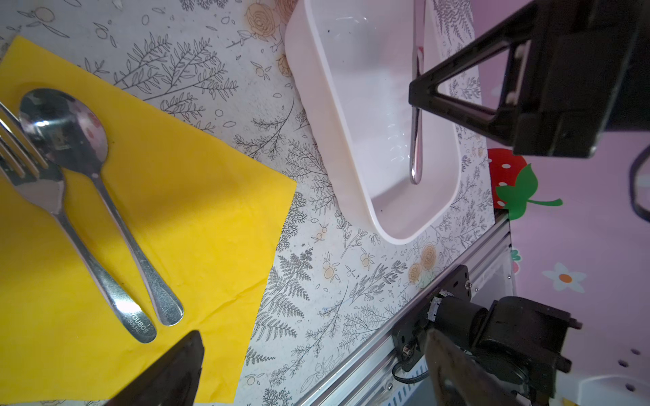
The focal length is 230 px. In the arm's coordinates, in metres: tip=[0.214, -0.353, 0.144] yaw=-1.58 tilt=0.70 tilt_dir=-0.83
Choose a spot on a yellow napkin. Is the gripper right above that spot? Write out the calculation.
Yellow napkin: pixel (201, 202)
Where the gripper would land: (236, 272)
Error right in the picture ≈ -0.029 m
Error up in the picture ≈ 0.059 m
Picture right, in the arm's axes = (cos(yaw), sin(yaw)) = (cos(-1.58), sin(-1.58)) = (-0.009, -1.000)
Picture up, in the arm's axes = (-sin(yaw), cos(yaw)) = (1.000, -0.009)
Move = error right × picture right + error up × picture up = -0.029 × (-0.009, -1.000) + 0.059 × (1.000, -0.009) = (0.059, 0.028) m
Target = tip + move = (0.214, -0.353) + (0.059, 0.028) = (0.273, -0.325) m
Distance to move = √(0.059² + 0.028²) = 0.065 m
Lined up (within 0.02 m)? 0.065 ≥ 0.02, so no
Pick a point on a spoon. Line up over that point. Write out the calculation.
Spoon: pixel (66, 133)
Where the gripper would land: (236, 272)
Error right in the picture ≈ -0.103 m
Error up in the picture ≈ 0.096 m
Picture right, in the arm's axes = (cos(yaw), sin(yaw)) = (cos(-1.58), sin(-1.58)) = (-0.009, -1.000)
Picture up, in the arm's axes = (-sin(yaw), cos(yaw)) = (1.000, -0.009)
Move = error right × picture right + error up × picture up = -0.103 × (-0.009, -1.000) + 0.096 × (1.000, -0.009) = (0.097, 0.102) m
Target = tip + move = (0.214, -0.353) + (0.097, 0.102) = (0.311, -0.251) m
Distance to move = √(0.097² + 0.102²) = 0.141 m
Lined up before the move (within 0.02 m)? 0.141 ≥ 0.02, so no
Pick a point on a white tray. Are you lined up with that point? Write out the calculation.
White tray: pixel (348, 40)
Where the gripper would land: (236, 272)
Error right in the picture ≈ 0.122 m
Error up in the picture ≈ 0.234 m
Picture right, in the arm's axes = (cos(yaw), sin(yaw)) = (cos(-1.58), sin(-1.58)) = (-0.009, -1.000)
Picture up, in the arm's axes = (-sin(yaw), cos(yaw)) = (1.000, -0.009)
Move = error right × picture right + error up × picture up = 0.122 × (-0.009, -1.000) + 0.234 × (1.000, -0.009) = (0.233, -0.124) m
Target = tip + move = (0.214, -0.353) + (0.233, -0.124) = (0.447, -0.477) m
Distance to move = √(0.233² + (-0.124)²) = 0.264 m
Lined up (within 0.02 m)? 0.264 ≥ 0.02, so no
